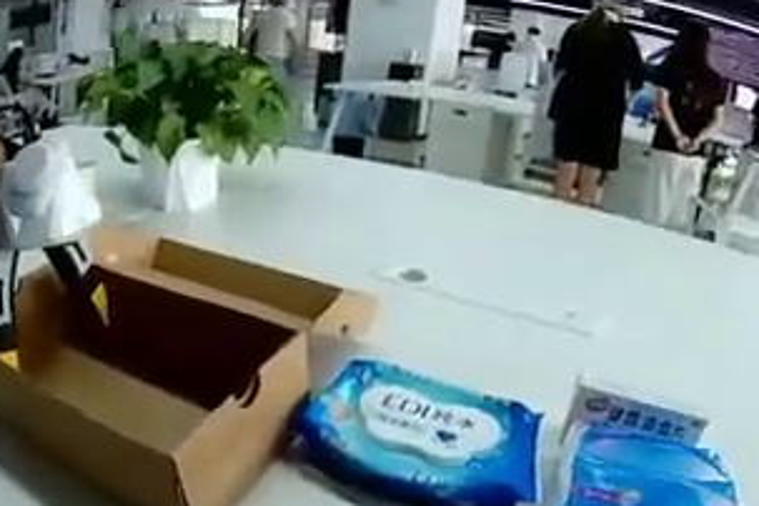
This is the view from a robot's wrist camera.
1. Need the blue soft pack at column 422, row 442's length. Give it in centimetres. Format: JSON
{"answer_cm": 17.4}
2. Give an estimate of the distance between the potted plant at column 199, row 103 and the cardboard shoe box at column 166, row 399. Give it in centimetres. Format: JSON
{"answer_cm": 53.5}
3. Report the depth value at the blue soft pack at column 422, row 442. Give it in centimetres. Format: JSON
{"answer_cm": 37.0}
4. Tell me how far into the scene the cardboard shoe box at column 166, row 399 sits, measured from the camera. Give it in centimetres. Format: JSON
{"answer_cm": 41.7}
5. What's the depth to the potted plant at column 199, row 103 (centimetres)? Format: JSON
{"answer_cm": 75.3}
